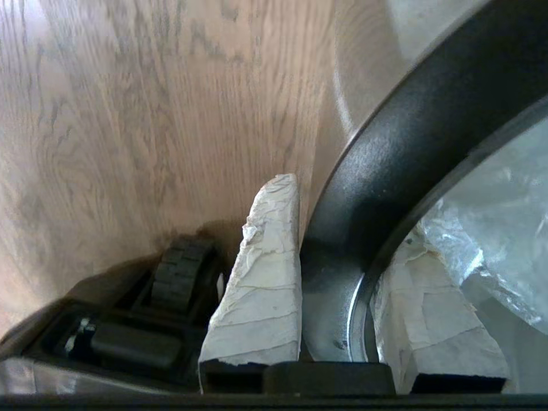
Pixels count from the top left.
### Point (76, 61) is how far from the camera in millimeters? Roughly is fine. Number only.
467

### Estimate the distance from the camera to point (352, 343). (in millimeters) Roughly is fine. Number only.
119

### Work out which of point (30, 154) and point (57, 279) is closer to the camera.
point (30, 154)

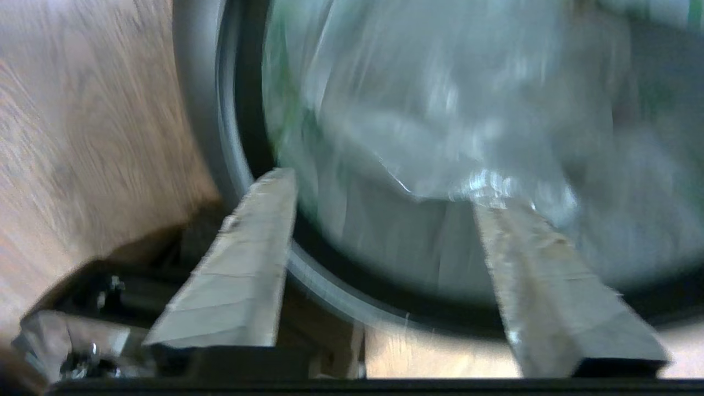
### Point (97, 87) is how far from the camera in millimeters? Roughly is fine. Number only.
494

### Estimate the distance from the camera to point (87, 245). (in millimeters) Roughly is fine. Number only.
739

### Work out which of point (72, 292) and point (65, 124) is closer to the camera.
point (72, 292)

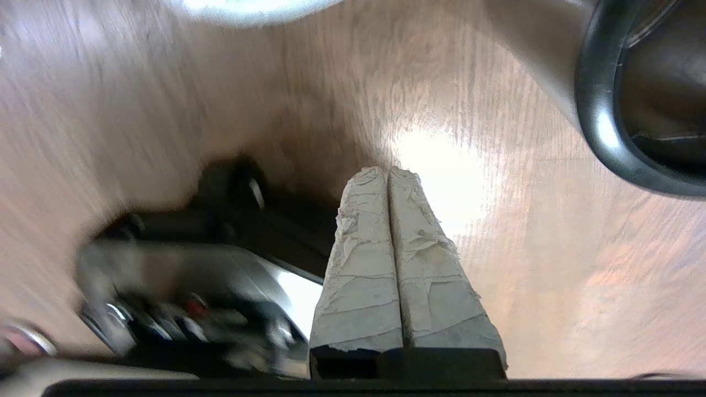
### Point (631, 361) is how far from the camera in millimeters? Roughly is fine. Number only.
914

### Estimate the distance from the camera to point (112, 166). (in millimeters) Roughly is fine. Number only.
705

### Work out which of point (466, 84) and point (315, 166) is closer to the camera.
point (466, 84)

